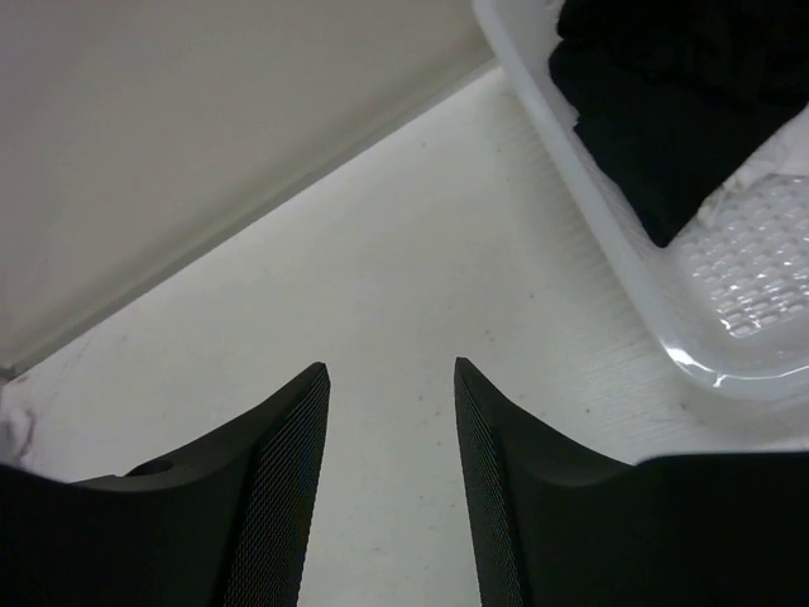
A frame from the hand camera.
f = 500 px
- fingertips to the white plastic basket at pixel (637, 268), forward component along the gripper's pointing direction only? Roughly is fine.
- About 9cm
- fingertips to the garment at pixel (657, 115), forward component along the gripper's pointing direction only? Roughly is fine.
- About 23cm
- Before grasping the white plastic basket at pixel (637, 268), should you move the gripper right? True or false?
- True
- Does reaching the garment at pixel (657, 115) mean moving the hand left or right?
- Right
